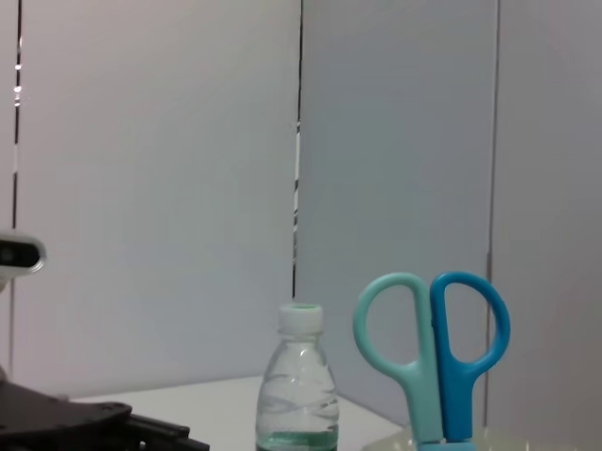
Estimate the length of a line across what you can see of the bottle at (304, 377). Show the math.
True size ~ 4.9 cm
Edges: (263, 377), (332, 377)
Size in pixels = 332 - 263 = 69 px
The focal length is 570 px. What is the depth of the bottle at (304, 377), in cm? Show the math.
Depth = focal length * true size / size in pixels = 570 * 4.9 / 69 = 40.5 cm
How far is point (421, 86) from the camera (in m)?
0.66
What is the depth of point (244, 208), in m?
0.87
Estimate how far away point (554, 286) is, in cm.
51.5
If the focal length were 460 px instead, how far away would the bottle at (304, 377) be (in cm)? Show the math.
Depth = focal length * true size / size in pixels = 460 * 4.9 / 69 = 32.7 cm
